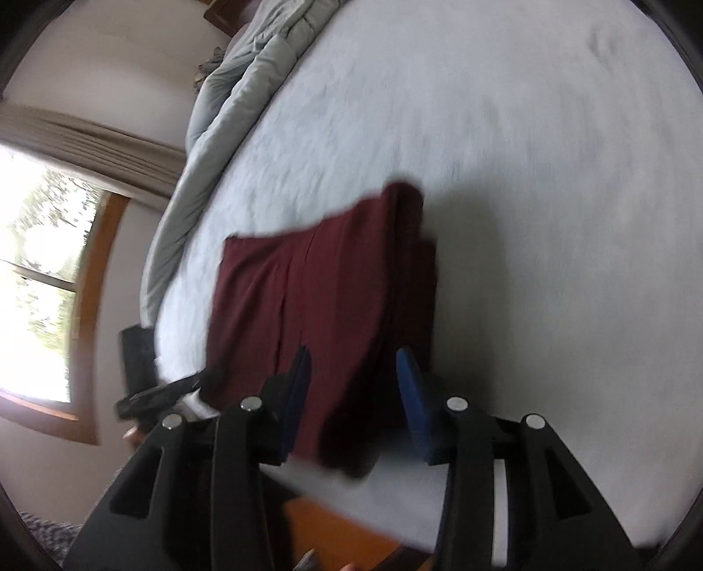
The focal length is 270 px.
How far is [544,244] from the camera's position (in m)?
0.152

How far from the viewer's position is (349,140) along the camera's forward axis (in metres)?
0.352

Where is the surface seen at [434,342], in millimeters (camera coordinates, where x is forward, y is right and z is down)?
(190, 58, 39)

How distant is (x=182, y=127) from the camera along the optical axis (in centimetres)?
124.8

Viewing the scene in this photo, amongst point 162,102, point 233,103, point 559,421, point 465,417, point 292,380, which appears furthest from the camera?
point 162,102

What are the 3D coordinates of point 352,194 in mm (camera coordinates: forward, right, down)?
(311, -3, -113)

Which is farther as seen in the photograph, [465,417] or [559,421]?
[559,421]

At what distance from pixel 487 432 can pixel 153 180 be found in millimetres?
1681

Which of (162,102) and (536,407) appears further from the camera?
(162,102)

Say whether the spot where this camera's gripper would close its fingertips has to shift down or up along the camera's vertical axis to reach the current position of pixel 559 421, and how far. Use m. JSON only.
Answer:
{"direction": "down", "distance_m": 0.047}

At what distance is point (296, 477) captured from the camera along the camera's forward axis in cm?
25.6

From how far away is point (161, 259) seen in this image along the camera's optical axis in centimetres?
70.2

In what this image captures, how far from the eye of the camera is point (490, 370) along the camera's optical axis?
15.9cm

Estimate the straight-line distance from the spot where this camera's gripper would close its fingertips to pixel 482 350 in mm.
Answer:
93

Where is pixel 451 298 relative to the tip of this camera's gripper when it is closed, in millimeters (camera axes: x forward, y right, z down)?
(60, 70, -30)

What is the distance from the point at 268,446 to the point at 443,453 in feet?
0.165

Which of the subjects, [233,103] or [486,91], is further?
[233,103]

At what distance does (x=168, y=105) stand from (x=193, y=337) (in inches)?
69.11

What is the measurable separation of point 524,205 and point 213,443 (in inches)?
9.00

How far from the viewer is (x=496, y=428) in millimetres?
68

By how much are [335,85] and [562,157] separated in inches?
18.65

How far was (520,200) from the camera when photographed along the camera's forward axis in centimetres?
17.1

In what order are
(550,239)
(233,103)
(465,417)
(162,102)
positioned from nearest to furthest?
(465,417) < (550,239) < (233,103) < (162,102)

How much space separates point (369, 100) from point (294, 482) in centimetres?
54.4

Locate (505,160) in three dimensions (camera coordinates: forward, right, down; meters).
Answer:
(0.187, 0.129, -0.111)

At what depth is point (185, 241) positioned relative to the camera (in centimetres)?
72.9

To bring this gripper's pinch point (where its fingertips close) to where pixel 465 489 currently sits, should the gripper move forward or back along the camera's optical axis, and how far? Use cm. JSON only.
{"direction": "back", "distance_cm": 8.4}
